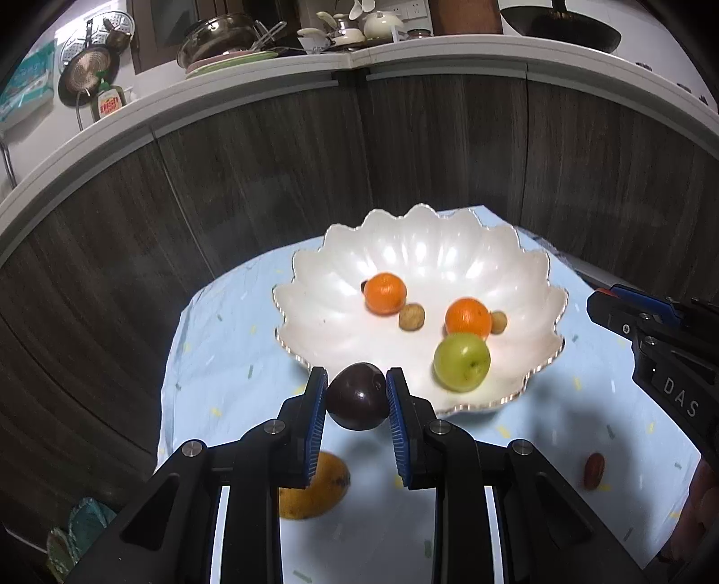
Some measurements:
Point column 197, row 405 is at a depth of 24.3 cm.
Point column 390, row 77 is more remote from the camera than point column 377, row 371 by 30.7 cm.
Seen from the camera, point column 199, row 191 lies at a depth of 37.7 cm.
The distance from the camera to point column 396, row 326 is 28.7 cm.
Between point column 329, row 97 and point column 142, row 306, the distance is 55.0 cm.
